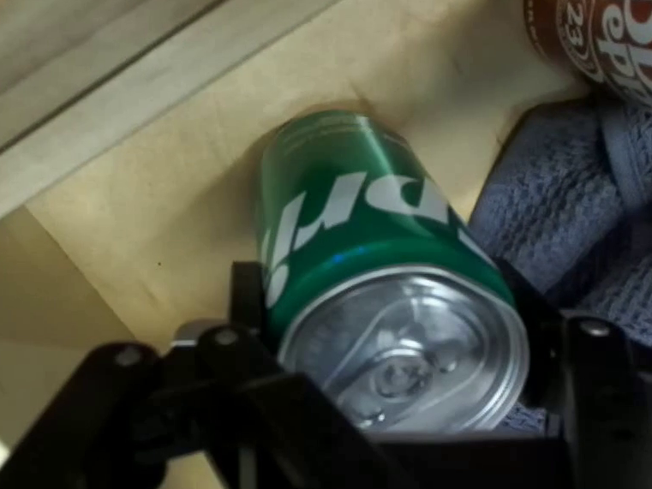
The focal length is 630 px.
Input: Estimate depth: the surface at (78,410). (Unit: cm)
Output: Approximately 9.8 cm.
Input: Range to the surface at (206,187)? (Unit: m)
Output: Approximately 0.231 m.
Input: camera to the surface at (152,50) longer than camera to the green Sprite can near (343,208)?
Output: No.
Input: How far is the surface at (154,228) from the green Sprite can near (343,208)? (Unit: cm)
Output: Approximately 11.0 cm.
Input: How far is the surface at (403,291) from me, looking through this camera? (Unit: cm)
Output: Approximately 13.3 cm.
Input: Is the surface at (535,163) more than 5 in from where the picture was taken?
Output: Yes.
